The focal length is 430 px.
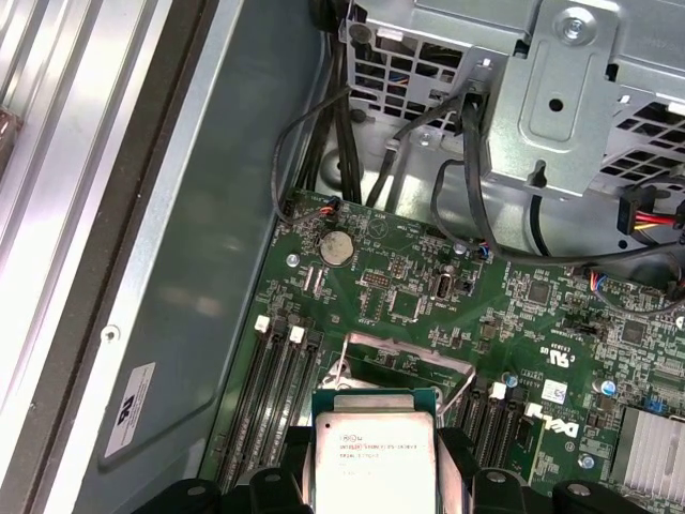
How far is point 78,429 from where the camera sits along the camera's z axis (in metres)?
0.10

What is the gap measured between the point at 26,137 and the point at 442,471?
336mm

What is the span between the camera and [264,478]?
0.358 feet

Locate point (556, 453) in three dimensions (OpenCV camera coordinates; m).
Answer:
(0.123, 0.109, 0.240)

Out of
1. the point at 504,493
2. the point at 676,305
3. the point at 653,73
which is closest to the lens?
the point at 504,493

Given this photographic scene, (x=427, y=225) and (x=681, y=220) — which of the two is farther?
(x=427, y=225)

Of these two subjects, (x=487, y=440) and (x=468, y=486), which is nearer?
(x=468, y=486)

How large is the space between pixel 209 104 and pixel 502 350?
0.21 meters

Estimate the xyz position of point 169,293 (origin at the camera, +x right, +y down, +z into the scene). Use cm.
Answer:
(-5.9, 1.1, 14.5)

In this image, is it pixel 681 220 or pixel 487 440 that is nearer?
pixel 681 220

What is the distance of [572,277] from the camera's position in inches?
9.86

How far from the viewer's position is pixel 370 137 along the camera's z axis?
0.28 m

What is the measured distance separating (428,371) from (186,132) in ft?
0.63

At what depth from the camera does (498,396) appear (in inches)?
9.02

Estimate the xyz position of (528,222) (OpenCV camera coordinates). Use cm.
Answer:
(11.8, -2.6, 26.6)

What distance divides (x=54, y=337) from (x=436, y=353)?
194mm

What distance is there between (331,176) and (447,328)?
0.12 m

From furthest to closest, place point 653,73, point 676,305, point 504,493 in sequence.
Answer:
point 676,305
point 653,73
point 504,493

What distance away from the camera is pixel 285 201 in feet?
0.85

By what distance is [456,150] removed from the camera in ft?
0.90

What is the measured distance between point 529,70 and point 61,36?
314 mm

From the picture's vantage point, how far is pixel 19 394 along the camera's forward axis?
273 millimetres

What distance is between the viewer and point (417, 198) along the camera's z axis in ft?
0.89
